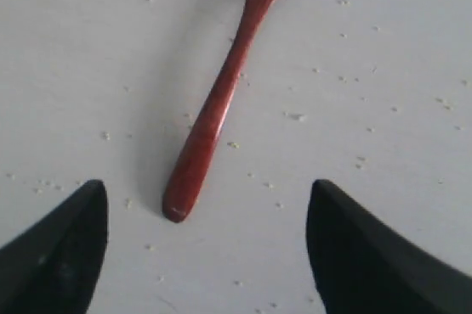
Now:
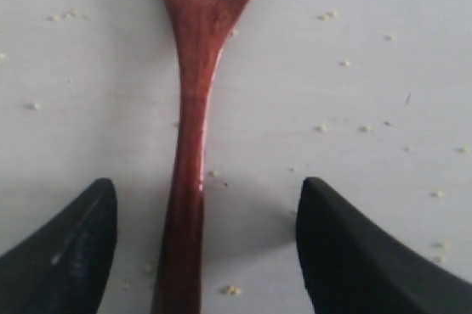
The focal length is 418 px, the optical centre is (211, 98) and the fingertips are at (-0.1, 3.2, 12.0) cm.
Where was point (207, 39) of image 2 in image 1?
out of view
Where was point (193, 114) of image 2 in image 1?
[245, 34]
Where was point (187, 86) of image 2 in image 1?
[247, 15]
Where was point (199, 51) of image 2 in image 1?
out of view
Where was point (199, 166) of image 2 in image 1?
[239, 69]
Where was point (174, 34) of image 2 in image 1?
out of view
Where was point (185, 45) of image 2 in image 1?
out of view
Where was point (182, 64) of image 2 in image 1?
[247, 2]
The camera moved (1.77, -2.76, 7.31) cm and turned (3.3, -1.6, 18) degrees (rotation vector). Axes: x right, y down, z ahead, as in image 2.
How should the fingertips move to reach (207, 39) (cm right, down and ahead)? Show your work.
Same point in image 1: out of view, so can't triangulate
Depth ≈ 11.9 cm
Right of the camera = (x - centre x) × depth / focal length = (207 - 211) × 11.9 / 418 = -0.1 cm
Down from the camera = (y - centre y) × depth / focal length = (39 - 98) × 11.9 / 418 = -1.7 cm
Offset = (right, down, depth) - fingertips = (-0.1, -1.7, 11.9) - (-0.1, 3.2, 12.0) = (0.0, -4.9, -0.1) cm
Would the fingertips close on that exact spot? no
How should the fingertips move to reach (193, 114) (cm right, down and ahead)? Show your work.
Same point in image 1: (245, 34)
Lens distortion: small
With the camera's turn undone = (245, 34) rotated by (-3.3, 1.6, -18) degrees = (239, 49)
Parallax in y = 49 - 114 = -65 px
Pixels from centre = 49 - 98 = -49 px
Depth = (focal length × move down - pixels from centre × move ahead) / parallax = (418 × (-2.76) - (-49) × 7.31) / (-65) = (-1153.68 - (-358.19)) / (-65) = -795.49 / (-65) = 12.2 cm
Right of the camera = (x - centre x) × depth / focal length = (193 - 211) × 12.2 / 418 = -0.5 cm
Down from the camera = (y - centre y) × depth / focal length = (114 - 98) × 12.2 / 418 = 0.5 cm
Offset = (right, down, depth) - fingertips = (-0.5, 0.5, 12.2) - (-0.1, 3.2, 12.0) = (-0.4, -2.7, 0.2) cm
Would the fingertips close on that exact spot? no
